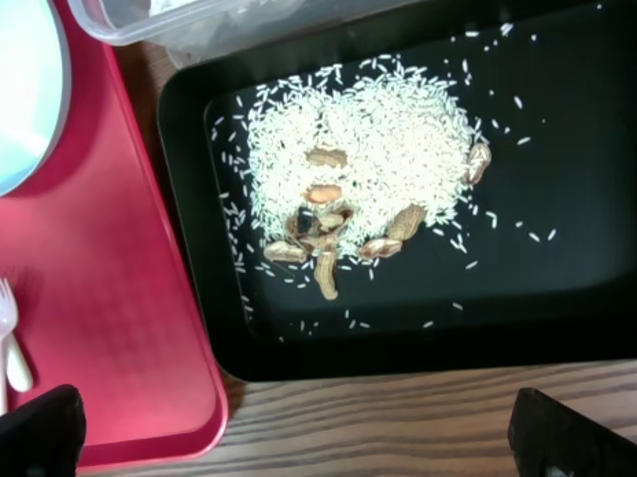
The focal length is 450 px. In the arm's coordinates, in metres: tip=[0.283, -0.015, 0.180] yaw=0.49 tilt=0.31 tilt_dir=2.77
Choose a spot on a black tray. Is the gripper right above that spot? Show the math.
Black tray: at (617, 292)
Going straight down, the gripper lands at: (360, 244)
Gap right in the picture ≈ 0.144 m
Gap up in the picture ≈ -0.021 m
Picture right, in the arm's axes = (cos(yaw), sin(yaw)) = (cos(0.49), sin(0.49)) = (0.882, 0.471)
Picture up, in the arm's axes = (-sin(yaw), cos(yaw)) = (-0.471, 0.882)
Move = gap right × picture right + gap up × picture up = 0.144 × (0.882, 0.471) + (-0.021) × (-0.471, 0.882) = (0.137, 0.049) m
Goal = tip + move = (0.283, -0.015) + (0.137, 0.049) = (0.420, 0.034) m
Length of the move = √(0.137² + 0.049²) = 0.145 m
Lined up (within 0.02 m)? 0.145 ≥ 0.02, so no
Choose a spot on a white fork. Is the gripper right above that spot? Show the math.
White fork: at (3, 314)
Going straight down, the gripper lands at: (360, 244)
Gap right in the picture ≈ -0.274 m
Gap up in the picture ≈ -0.068 m
Picture right, in the arm's axes = (cos(yaw), sin(yaw)) = (cos(0.49), sin(0.49)) = (0.882, 0.471)
Picture up, in the arm's axes = (-sin(yaw), cos(yaw)) = (-0.471, 0.882)
Move = gap right × picture right + gap up × picture up = -0.274 × (0.882, 0.471) + (-0.068) × (-0.471, 0.882) = (-0.210, -0.189) m
Goal = tip + move = (0.283, -0.015) + (-0.210, -0.189) = (0.073, -0.204) m
Length of the move = √((-0.210)² + (-0.189)²) = 0.283 m
Lined up (within 0.02 m)? 0.283 ≥ 0.02, so no
